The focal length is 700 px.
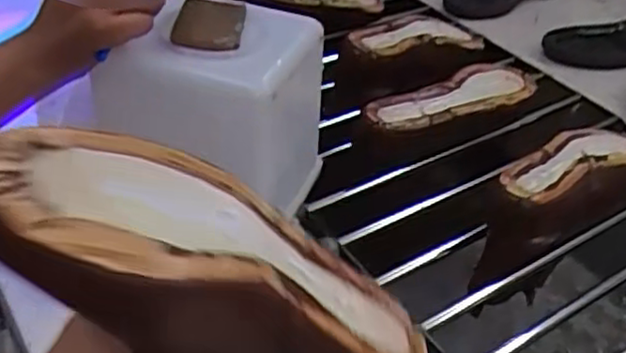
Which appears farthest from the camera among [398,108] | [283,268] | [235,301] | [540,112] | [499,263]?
[540,112]

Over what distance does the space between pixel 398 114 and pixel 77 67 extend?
35.8 cm

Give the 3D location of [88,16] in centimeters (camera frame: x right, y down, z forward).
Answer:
(-14.7, -10.5, 46.7)

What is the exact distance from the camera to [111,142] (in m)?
0.305

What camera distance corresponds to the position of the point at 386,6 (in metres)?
1.125

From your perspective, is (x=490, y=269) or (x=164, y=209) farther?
(x=490, y=269)

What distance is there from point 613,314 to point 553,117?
26.0 cm

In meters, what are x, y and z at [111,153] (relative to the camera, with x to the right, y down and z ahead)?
(-0.085, -0.010, 0.301)

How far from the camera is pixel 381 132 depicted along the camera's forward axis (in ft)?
2.481

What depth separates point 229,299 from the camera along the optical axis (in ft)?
0.972

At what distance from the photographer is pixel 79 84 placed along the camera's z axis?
0.538m

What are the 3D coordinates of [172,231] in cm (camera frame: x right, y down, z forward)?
(-5.7, 2.2, 28.9)

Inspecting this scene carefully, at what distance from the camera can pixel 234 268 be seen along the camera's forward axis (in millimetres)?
301

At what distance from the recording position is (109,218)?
27.8 cm

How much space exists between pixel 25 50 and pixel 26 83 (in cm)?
3.2

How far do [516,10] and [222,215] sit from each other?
0.987 m

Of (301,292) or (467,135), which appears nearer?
(301,292)

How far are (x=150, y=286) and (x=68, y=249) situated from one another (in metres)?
0.035

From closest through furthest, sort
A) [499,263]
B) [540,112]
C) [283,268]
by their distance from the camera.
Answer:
[283,268]
[499,263]
[540,112]

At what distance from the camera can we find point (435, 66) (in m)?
0.946

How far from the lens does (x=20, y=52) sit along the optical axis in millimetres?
523

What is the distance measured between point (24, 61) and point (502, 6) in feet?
2.861

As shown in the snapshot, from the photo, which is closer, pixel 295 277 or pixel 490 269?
pixel 295 277
